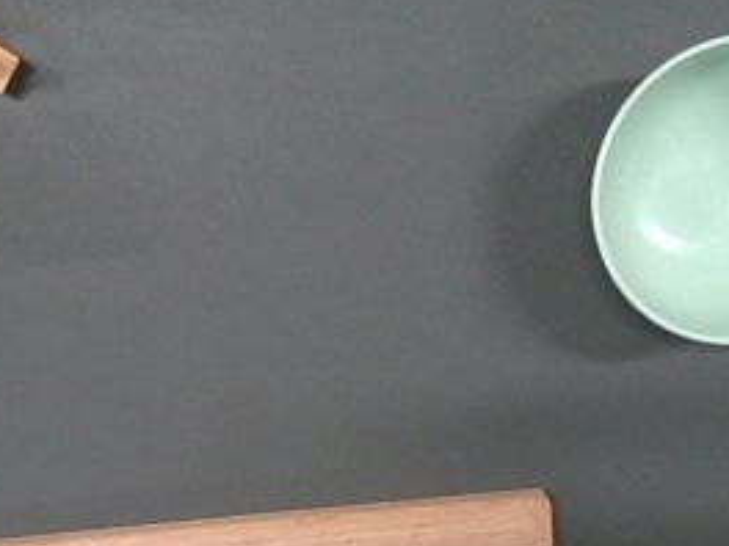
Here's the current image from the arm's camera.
How far is the spot at pixel (158, 335) from me, looking through this camera?
a: 313 mm b: 924 mm c: 538 mm d: 182 mm
-> c
Estimate the distance from the camera to the spot at pixel (677, 136).
a: 525 mm b: 281 mm
-> a
Find the depth of the spot at pixel (307, 423).
a: 920 mm b: 1554 mm c: 545 mm
-> c
Check: the spot at pixel (586, 263) nearer than 1000 mm to camera?
a: No b: Yes
-> b
